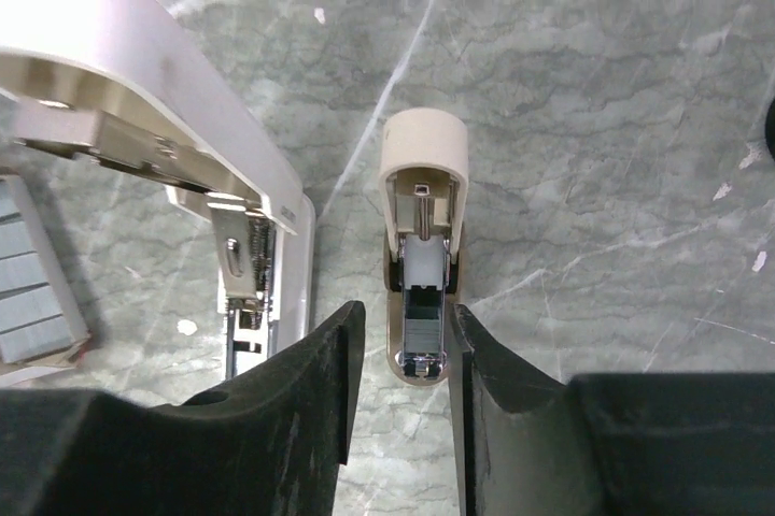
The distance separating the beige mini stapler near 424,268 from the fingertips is 2.0cm.
